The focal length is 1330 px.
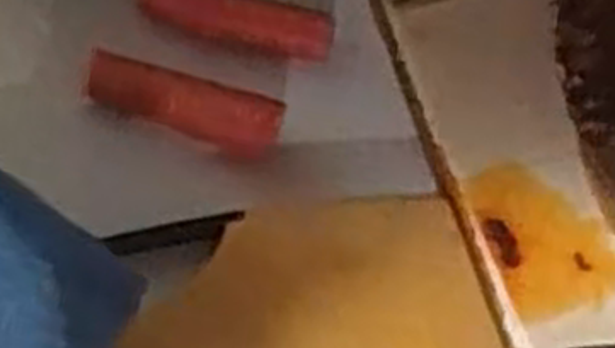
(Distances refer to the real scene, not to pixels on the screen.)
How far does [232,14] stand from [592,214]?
0.572 feet

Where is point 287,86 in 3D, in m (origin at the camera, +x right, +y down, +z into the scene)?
(-0.009, -0.039, 0.590)

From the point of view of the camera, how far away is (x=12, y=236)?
445 millimetres

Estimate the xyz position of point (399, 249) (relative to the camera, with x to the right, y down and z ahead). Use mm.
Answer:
(37, 31, 549)

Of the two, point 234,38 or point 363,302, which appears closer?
point 363,302

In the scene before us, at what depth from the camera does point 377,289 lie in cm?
54.1

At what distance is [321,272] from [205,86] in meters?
0.094

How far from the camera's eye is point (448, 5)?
23.31 inches

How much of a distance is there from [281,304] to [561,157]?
0.444 feet

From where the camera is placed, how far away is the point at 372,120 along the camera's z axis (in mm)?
590

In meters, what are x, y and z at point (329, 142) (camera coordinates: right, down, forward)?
(0.010, -0.014, 0.586)

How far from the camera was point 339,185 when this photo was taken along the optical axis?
0.579 m

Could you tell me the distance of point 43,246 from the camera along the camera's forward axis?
1.484 feet

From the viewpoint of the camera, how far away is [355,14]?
0.597m

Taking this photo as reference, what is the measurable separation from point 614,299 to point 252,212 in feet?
0.489

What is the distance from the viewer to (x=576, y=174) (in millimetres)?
569

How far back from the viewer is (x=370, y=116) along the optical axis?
590 mm

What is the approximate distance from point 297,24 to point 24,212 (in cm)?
17.4

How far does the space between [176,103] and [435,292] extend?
13.3cm
